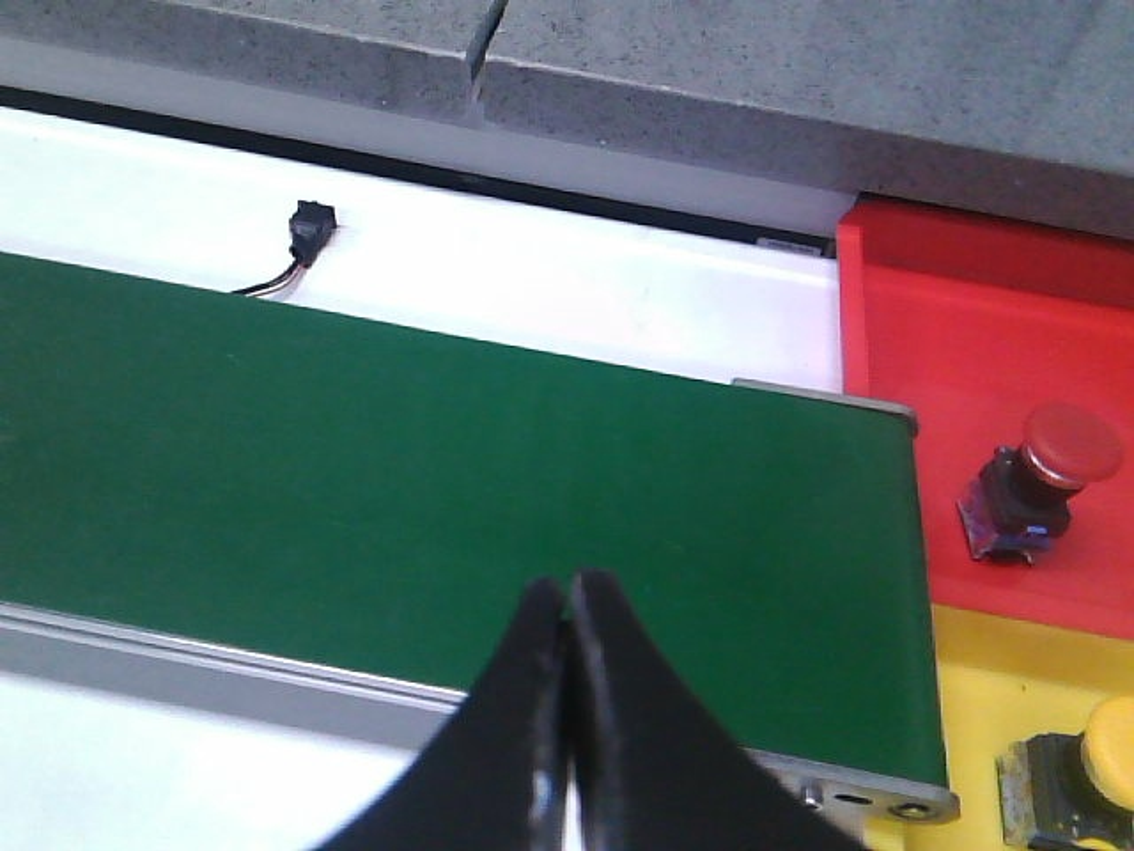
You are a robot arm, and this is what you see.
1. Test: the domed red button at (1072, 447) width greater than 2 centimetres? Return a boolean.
true
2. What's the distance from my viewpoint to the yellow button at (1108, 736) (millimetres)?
That's 283 millimetres.
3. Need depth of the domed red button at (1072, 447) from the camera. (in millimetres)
Approximately 352 millimetres.
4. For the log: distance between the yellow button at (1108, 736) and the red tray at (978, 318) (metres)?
Around 0.279 metres.
